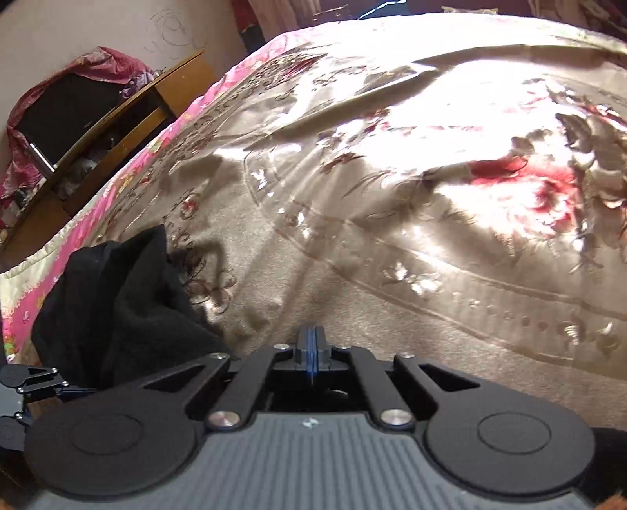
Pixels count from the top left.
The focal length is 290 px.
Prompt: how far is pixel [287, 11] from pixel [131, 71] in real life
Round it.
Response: 118 centimetres

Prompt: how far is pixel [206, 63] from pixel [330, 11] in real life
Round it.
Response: 89 centimetres

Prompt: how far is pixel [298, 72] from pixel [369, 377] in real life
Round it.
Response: 62 centimetres

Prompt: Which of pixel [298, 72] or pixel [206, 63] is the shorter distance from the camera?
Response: pixel [298, 72]

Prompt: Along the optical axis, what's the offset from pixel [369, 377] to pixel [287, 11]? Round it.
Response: 144 centimetres

